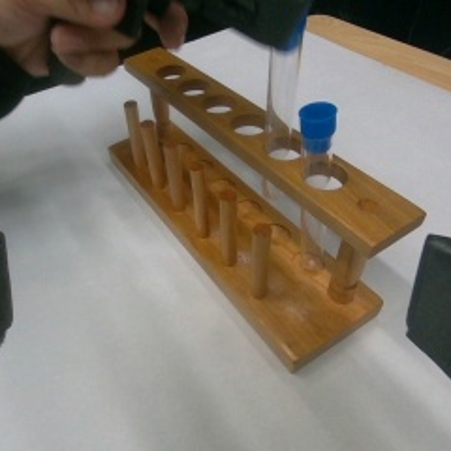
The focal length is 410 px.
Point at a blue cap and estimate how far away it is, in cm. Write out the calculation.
Pixel: (318, 113)
Edge pixels: (318, 102), (318, 153)
Size in pixels = 153 - 102 = 51 px
Real size ≈ 2.3 cm
Depth = focal length × real size / size in pixels = 410 × 2.3 / 51 = 18.5 cm
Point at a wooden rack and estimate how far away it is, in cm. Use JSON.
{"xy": [303, 307], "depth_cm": 23.6}
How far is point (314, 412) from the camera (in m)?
0.210
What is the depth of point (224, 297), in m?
0.264
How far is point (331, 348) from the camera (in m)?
0.232
